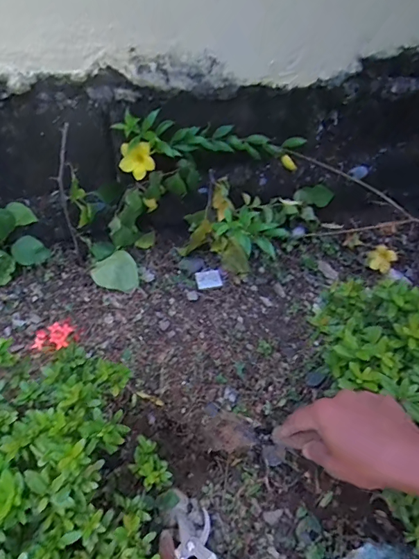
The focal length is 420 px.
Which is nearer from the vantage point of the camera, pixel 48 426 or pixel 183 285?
pixel 48 426

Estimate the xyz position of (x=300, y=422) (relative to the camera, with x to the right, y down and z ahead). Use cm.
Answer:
(8.4, 13.4, 38.8)

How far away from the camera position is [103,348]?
704mm

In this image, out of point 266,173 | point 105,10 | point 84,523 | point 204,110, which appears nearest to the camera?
point 84,523

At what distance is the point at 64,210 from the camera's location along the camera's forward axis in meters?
0.766

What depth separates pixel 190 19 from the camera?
811mm

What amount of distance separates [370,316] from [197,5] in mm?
655

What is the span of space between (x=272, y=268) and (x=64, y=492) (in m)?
0.566

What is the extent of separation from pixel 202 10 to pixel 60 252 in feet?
1.746

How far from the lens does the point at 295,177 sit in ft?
2.799

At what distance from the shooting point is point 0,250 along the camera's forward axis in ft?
2.537

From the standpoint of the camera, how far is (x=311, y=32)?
25.14 inches

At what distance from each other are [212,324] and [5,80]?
50.4cm

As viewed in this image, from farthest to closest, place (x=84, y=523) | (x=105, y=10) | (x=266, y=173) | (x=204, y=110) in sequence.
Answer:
(x=266, y=173) → (x=204, y=110) → (x=105, y=10) → (x=84, y=523)

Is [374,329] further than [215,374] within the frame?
No

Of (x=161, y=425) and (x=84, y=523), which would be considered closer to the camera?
(x=84, y=523)

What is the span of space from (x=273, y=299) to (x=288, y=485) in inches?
13.19

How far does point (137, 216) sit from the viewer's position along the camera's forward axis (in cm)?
79.3

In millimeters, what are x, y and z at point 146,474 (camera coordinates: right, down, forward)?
(-74, 227, 483)

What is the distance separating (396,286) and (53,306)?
1.913 feet

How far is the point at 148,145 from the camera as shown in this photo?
694 millimetres

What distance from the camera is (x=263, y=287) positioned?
0.816 metres

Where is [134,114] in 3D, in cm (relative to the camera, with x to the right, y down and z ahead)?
(-12.5, -27.3, 69.1)
